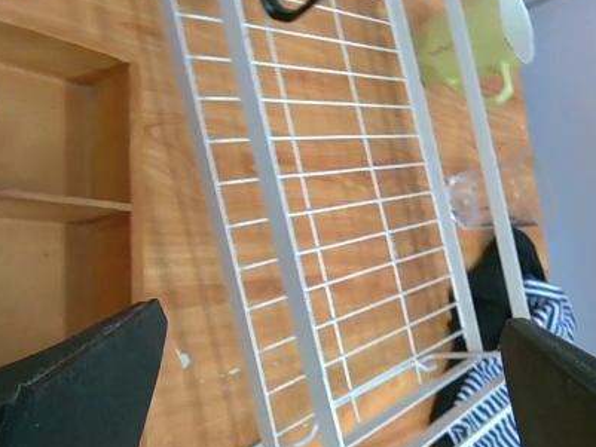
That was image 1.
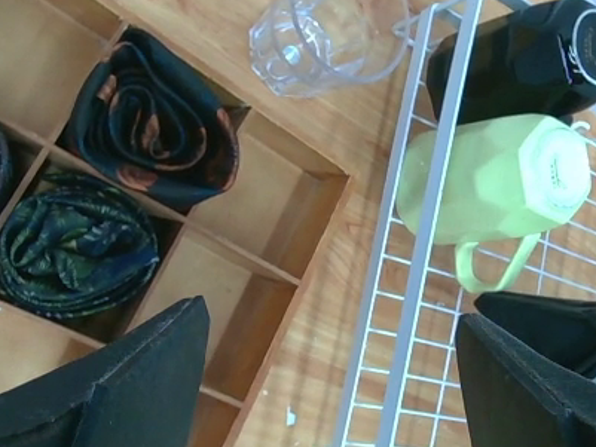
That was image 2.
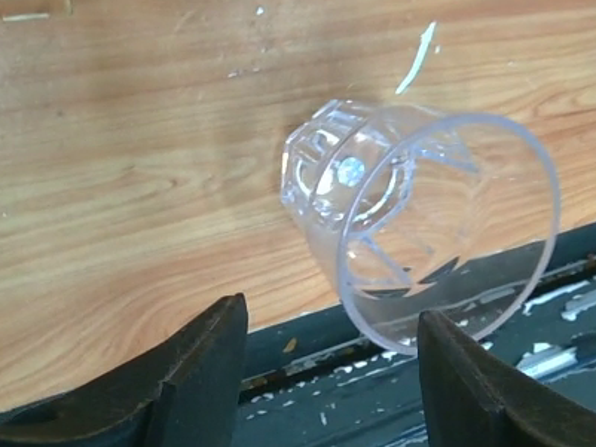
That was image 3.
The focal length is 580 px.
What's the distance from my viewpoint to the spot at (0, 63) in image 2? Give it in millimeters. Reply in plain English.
The distance between the camera and the spot at (0, 63) in image 2 comes out to 343 millimetres.
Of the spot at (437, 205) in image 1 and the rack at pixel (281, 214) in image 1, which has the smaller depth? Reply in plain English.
Of the two, the spot at (437, 205) in image 1 and the rack at pixel (281, 214) in image 1, the one nearest the camera is the rack at pixel (281, 214) in image 1.
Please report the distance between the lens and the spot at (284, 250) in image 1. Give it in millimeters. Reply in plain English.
The depth of the spot at (284, 250) in image 1 is 304 millimetres.
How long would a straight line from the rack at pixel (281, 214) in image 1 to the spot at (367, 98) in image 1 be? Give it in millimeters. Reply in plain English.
The straight-line distance between the rack at pixel (281, 214) in image 1 and the spot at (367, 98) in image 1 is 295 millimetres.
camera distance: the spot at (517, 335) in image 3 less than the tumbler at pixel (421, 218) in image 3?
no
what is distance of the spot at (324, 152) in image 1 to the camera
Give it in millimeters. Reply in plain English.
The distance between the camera and the spot at (324, 152) in image 1 comes out to 504 millimetres.
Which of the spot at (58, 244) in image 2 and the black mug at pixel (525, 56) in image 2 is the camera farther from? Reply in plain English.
As for the spot at (58, 244) in image 2 and the black mug at pixel (525, 56) in image 2, the farther away is the black mug at pixel (525, 56) in image 2.
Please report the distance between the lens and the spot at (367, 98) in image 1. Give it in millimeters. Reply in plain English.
From the look of it, the spot at (367, 98) in image 1 is 563 millimetres from the camera.
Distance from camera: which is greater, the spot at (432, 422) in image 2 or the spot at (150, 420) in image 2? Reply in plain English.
Seen from the camera, of the spot at (432, 422) in image 2 and the spot at (150, 420) in image 2 the further one is the spot at (432, 422) in image 2.
